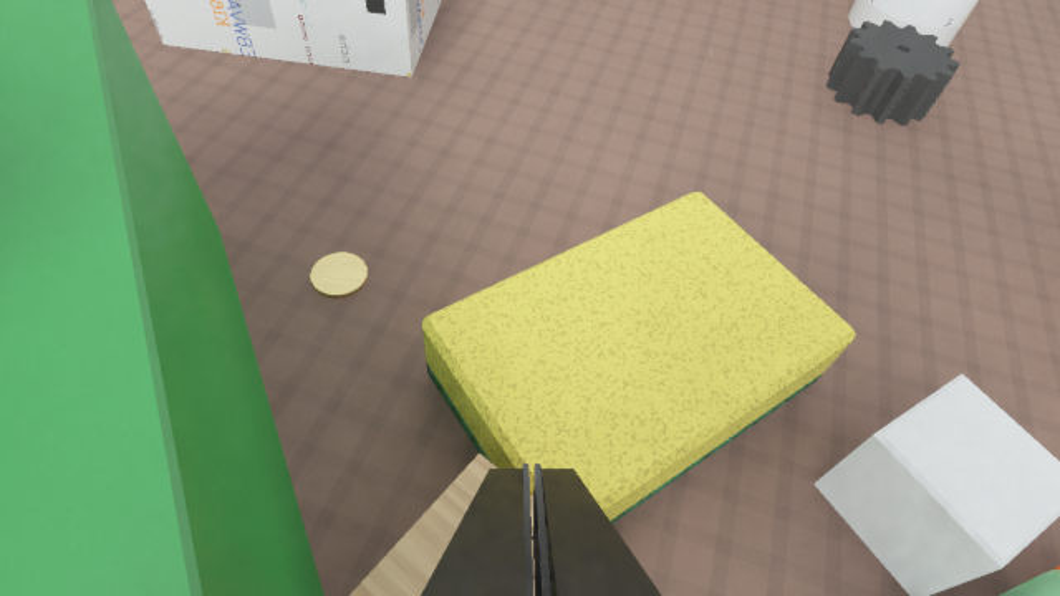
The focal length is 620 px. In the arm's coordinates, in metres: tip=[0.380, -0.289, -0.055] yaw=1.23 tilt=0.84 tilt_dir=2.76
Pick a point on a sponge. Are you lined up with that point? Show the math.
Sponge: pixel (631, 353)
Going straight down, the gripper lands at: (517, 559)
Offset right in the picture ≈ 0.030 m
Offset up in the picture ≈ 0.055 m
Picture right, in the arm's axes = (cos(yaw), sin(yaw)) = (cos(1.23), sin(1.23)) = (0.334, 0.942)
Picture up, in the arm's axes = (-sin(yaw), cos(yaw)) = (-0.942, 0.334)
Move = offset right * picture right + offset up * picture up = 0.030 * (0.334, 0.942) + 0.055 * (-0.942, 0.334) = (-0.042, 0.047) m
Target = tip + move = (0.380, -0.289) + (-0.042, 0.047) = (0.338, -0.242) m
Distance to move = sqrt((-0.042)^2 + 0.047^2) = 0.063 m
Lined up (within 0.02 m)? 0.063 >= 0.02, so no
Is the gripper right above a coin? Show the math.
Coin: pixel (338, 275)
Going straight down, the gripper lands at: (517, 559)
Offset right in the picture ≈ -0.057 m
Offset up in the picture ≈ 0.095 m
Picture right, in the arm's axes = (cos(yaw), sin(yaw)) = (cos(1.23), sin(1.23)) = (0.334, 0.942)
Picture up, in the arm's axes = (-sin(yaw), cos(yaw)) = (-0.942, 0.334)
Move = offset right * picture right + offset up * picture up = -0.057 * (0.334, 0.942) + 0.095 * (-0.942, 0.334) = (-0.109, -0.022) m
Target = tip + move = (0.380, -0.289) + (-0.109, -0.022) = (0.271, -0.311) m
Distance to move = sqrt((-0.109)^2 + (-0.022)^2) = 0.111 m
Lined up (within 0.02 m)? 0.111 >= 0.02, so no
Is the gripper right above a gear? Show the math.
Gear: pixel (891, 72)
Going straight down, the gripper lands at: (517, 559)
Offset right in the picture ≈ 0.157 m
Offset up in the picture ≈ 0.205 m
Picture right, in the arm's axes = (cos(yaw), sin(yaw)) = (cos(1.23), sin(1.23)) = (0.334, 0.942)
Picture up, in the arm's axes = (-sin(yaw), cos(yaw)) = (-0.942, 0.334)
Move = offset right * picture right + offset up * picture up = 0.157 * (0.334, 0.942) + 0.205 * (-0.942, 0.334) = (-0.141, 0.216) m
Target = tip + move = (0.380, -0.289) + (-0.141, 0.216) = (0.239, -0.073) m
Distance to move = sqrt((-0.141)^2 + 0.216^2) = 0.258 m
Lined up (within 0.02 m)? 0.258 >= 0.02, so no
